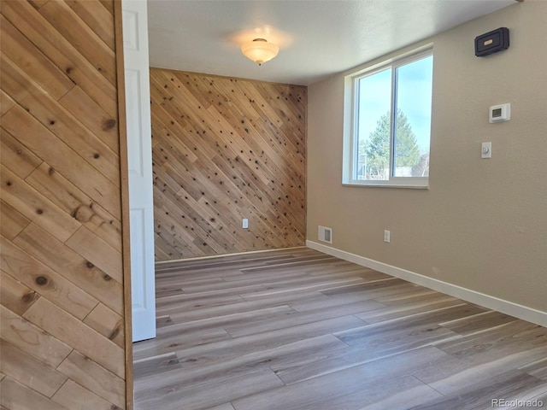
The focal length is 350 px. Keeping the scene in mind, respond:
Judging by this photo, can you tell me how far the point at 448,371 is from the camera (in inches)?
67.5

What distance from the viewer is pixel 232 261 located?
399cm

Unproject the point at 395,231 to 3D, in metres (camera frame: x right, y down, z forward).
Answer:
(1.18, 0.26, 3.37)

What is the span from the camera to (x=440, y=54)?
2861 mm

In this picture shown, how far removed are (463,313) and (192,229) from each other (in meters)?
2.86

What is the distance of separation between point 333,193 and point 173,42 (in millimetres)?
2379

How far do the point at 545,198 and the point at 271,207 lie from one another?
9.58 ft

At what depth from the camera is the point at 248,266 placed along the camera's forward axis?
12.3 feet

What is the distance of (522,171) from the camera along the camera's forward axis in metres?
2.32

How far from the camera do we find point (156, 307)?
257cm

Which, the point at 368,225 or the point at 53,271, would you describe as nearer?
the point at 53,271

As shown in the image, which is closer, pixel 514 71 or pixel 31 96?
pixel 31 96

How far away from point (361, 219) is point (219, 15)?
2.41 metres

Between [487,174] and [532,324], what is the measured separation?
1042 millimetres

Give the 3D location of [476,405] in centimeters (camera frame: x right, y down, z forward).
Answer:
(85, 84, 145)

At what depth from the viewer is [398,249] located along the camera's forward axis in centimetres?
334

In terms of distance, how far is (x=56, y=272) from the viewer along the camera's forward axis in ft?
3.92

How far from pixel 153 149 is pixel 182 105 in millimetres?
598

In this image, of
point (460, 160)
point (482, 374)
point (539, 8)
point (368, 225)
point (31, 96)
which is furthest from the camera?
point (368, 225)

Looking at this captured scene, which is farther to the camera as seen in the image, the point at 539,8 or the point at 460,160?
the point at 460,160

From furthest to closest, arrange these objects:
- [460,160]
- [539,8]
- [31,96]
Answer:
[460,160] → [539,8] → [31,96]

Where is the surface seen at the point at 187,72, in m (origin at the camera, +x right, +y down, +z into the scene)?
(-0.97, -1.51, 3.94)

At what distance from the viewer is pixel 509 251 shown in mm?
2422
